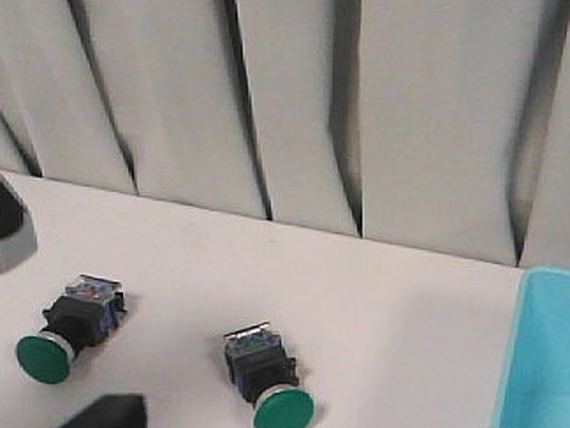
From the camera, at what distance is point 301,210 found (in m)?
0.695

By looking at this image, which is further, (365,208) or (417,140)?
(365,208)

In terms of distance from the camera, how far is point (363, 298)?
0.640 meters

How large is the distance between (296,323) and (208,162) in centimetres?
15.5

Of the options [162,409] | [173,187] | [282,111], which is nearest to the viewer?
[162,409]

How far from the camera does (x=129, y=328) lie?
63.3 centimetres

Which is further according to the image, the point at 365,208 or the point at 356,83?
the point at 365,208

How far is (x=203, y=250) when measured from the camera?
0.694m

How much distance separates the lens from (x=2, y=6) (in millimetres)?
652

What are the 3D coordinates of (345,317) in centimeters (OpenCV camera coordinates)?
(4.4, 7.5, 62.5)

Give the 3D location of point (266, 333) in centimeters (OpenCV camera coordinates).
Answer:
(-1.2, 7.9, 57.5)

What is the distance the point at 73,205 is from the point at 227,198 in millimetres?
133

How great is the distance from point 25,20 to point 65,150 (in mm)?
126

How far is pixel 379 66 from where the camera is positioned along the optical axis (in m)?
0.562

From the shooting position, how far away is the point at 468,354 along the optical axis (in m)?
0.588

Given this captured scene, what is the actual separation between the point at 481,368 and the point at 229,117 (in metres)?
0.260

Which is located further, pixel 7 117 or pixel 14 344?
pixel 7 117

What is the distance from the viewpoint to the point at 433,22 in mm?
523

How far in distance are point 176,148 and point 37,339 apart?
7.53 inches

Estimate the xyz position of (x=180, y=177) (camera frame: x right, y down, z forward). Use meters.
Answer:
(-0.084, -0.030, 0.724)

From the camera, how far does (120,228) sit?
0.725m

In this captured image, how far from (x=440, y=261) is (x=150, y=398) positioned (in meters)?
0.240

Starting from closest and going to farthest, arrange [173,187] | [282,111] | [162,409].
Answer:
[162,409], [282,111], [173,187]
